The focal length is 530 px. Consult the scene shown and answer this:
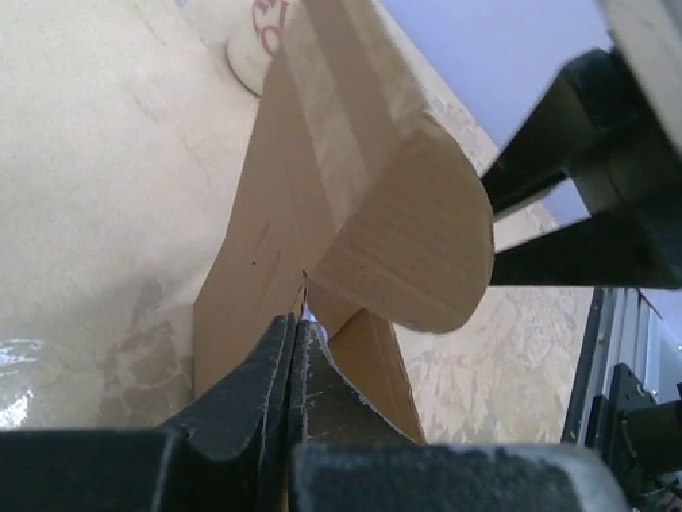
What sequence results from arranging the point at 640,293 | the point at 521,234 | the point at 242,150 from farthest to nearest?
1. the point at 640,293
2. the point at 521,234
3. the point at 242,150

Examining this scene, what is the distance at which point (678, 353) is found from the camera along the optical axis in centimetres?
76.1

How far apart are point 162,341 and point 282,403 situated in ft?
0.75

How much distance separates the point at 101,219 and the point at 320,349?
0.779 ft

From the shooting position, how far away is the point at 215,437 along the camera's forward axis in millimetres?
70

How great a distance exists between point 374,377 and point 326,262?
0.631 ft

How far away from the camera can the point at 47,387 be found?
24.9cm

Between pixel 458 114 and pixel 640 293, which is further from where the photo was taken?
pixel 640 293

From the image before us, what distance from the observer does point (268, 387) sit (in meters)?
0.09

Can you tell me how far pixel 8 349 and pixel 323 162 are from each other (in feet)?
0.65

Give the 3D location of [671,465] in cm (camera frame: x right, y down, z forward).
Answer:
(31.6, 20.0, 51.2)

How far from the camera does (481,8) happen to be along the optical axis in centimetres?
68.8

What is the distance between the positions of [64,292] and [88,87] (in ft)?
0.49

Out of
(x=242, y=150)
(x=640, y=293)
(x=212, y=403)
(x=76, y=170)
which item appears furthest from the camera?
(x=640, y=293)

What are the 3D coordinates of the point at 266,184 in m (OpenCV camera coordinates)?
(-0.027, -0.026, 0.187)

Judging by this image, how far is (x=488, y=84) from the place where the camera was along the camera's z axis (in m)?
0.73

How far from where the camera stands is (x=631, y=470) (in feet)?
1.71

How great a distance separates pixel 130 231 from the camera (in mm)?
314

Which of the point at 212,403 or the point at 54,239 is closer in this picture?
the point at 212,403

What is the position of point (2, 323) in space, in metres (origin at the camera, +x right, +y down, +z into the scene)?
(-0.164, 0.033, 0.249)

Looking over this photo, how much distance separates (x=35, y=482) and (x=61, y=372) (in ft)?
0.85

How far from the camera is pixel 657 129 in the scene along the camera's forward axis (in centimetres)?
13.0

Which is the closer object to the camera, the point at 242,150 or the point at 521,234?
the point at 242,150
